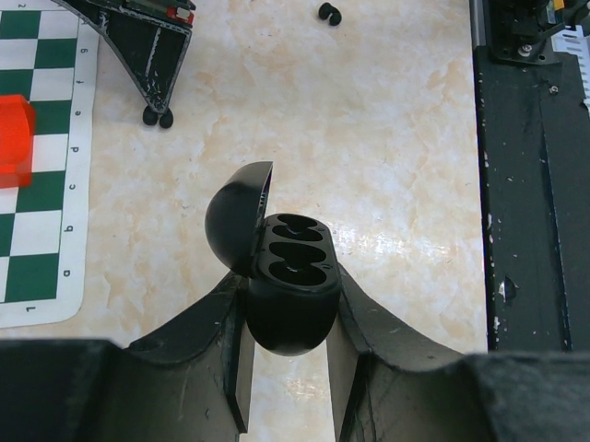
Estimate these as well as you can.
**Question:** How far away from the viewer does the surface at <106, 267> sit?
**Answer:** approx. 315mm

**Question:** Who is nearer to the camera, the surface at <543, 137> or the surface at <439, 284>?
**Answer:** the surface at <439, 284>

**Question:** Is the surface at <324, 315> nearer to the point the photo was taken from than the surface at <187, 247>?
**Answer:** yes

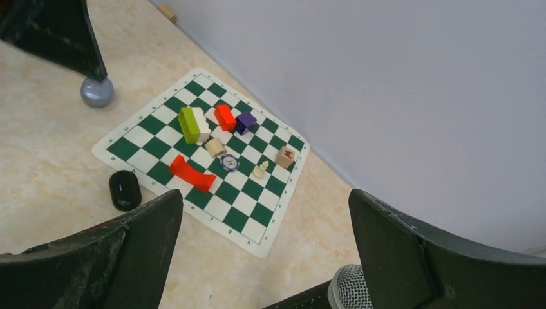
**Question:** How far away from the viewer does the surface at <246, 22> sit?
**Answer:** approx. 640mm

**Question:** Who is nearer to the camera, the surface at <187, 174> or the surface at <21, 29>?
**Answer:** the surface at <21, 29>

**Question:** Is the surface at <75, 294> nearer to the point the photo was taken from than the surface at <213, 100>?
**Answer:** yes

